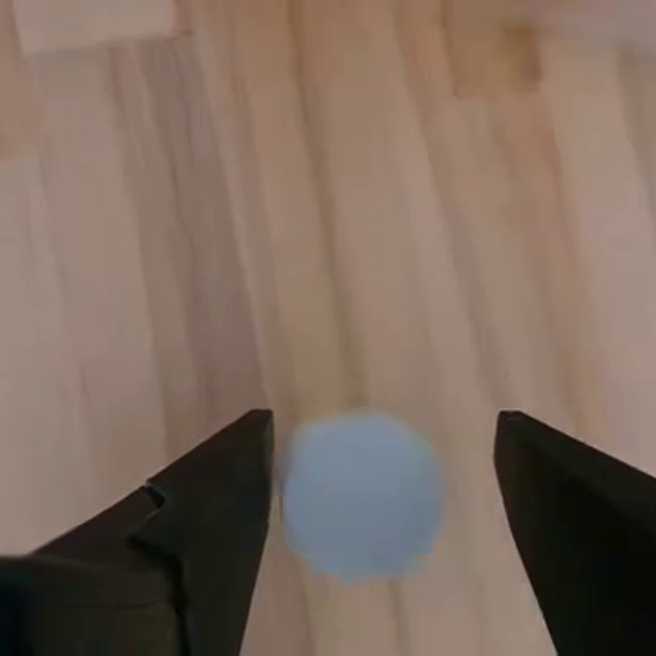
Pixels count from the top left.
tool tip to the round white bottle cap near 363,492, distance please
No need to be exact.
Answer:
2 centimeters.
